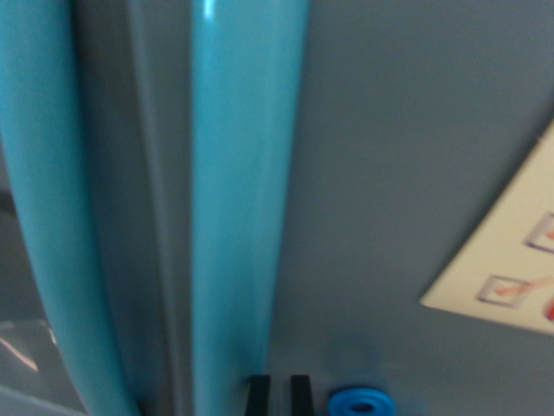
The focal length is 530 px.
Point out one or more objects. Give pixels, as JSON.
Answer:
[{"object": "grey fridge door", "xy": [407, 157]}]

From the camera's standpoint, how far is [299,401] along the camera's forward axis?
12.7 centimetres

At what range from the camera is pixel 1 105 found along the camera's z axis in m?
0.13

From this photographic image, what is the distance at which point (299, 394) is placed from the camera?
0.13 metres
